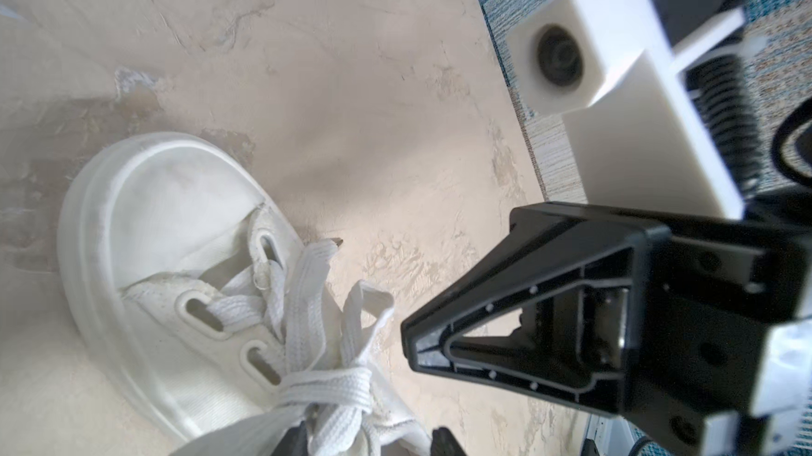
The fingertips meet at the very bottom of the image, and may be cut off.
Let me know if the sneaker or the knot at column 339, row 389 is nearer to the fingertips. The knot.
